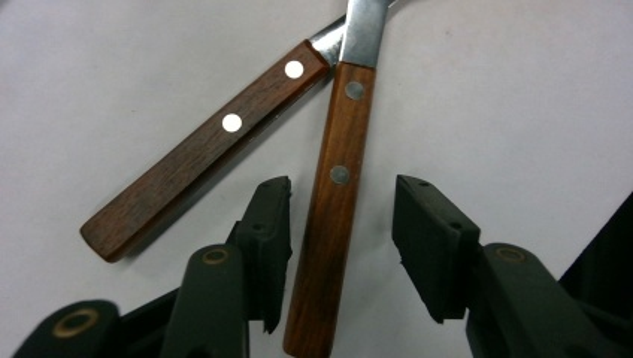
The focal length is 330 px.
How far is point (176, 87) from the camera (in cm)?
11.5
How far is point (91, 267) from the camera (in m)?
0.112
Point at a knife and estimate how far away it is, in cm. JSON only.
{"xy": [311, 327], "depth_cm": 10.4}
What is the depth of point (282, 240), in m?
0.081
